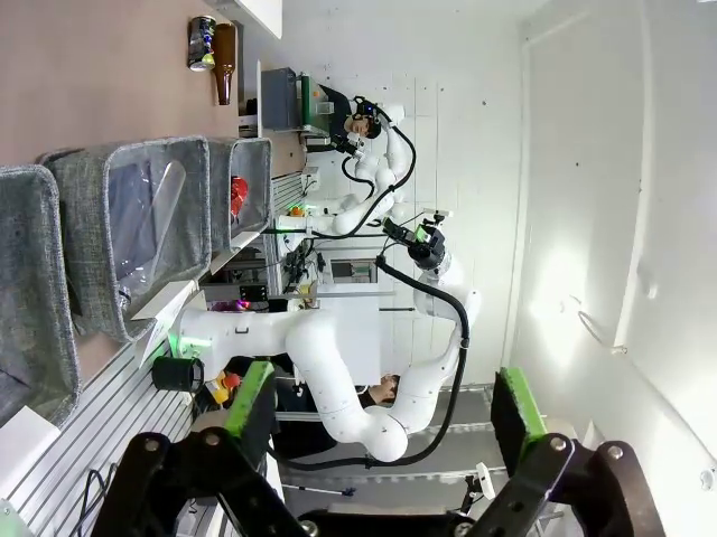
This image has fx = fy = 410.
1. Find the depth of the point at column 175, row 134. Report lengths in m. Just the number.
0.67
2. Does the point at column 513, row 253 lie farther from the camera than the point at column 308, row 207?
Yes.
3. which is nearer, the point at column 371, row 328 or the point at column 541, row 331
point at column 371, row 328
4. In this image, is the point at column 397, row 305 over 3 meters away from the camera?
Yes.
5. Please tell me the depth of the point at column 590, row 379 as seen from the camera. Report lengths in m. Just the number.
2.56
